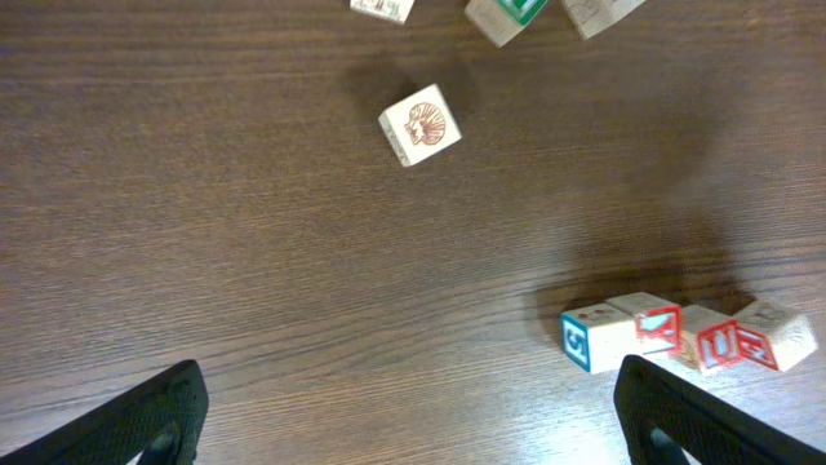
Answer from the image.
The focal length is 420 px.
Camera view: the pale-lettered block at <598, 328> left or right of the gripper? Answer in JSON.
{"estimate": "right"}
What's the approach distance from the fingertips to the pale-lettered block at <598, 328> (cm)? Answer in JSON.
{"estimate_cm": 11.9}
